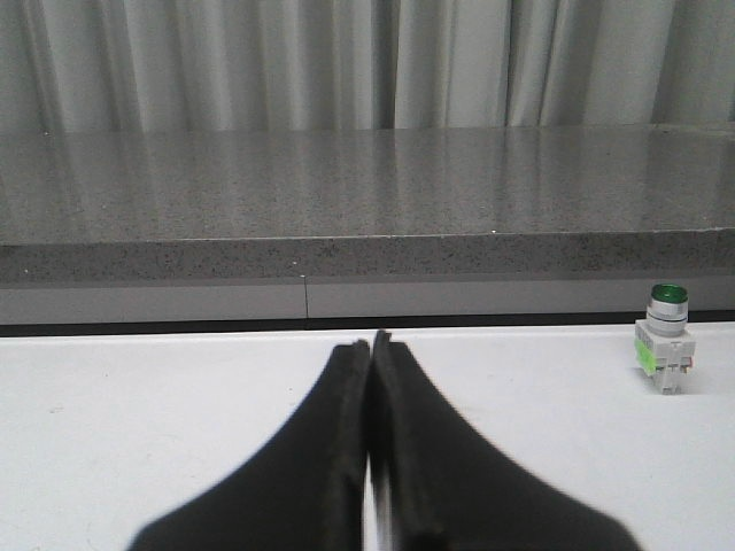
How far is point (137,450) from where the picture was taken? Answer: Looks like 39.0 cm.
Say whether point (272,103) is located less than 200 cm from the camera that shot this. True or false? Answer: true
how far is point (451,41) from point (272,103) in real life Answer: Around 36.8 cm, point to point.
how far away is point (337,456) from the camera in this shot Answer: 7.6 cm.
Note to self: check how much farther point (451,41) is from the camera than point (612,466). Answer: Just about 70.0 cm.
